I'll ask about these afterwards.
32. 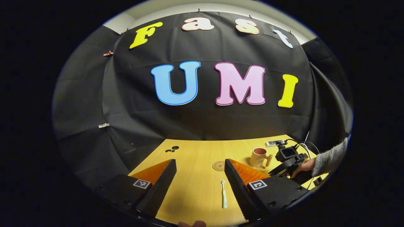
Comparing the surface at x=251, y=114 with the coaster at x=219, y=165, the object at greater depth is the surface at x=251, y=114.
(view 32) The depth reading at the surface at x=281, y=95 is 22.8 inches.
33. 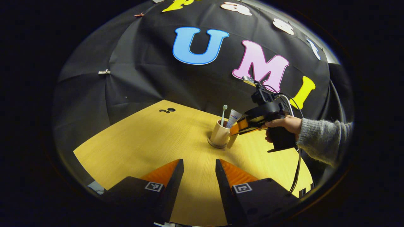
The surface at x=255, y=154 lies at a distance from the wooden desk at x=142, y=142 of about 20.2 inches.
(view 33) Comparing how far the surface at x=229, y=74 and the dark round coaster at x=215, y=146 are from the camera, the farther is the surface at x=229, y=74.
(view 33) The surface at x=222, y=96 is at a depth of 25.3 inches.
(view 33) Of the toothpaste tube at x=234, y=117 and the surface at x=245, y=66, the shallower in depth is the toothpaste tube at x=234, y=117.
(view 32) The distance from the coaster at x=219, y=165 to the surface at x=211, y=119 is 13.8 inches.
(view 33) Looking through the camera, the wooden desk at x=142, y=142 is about 12.5 inches away.
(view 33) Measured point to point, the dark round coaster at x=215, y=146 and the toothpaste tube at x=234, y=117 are 6.2 inches apart.
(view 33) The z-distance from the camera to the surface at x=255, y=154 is 16.6 inches.
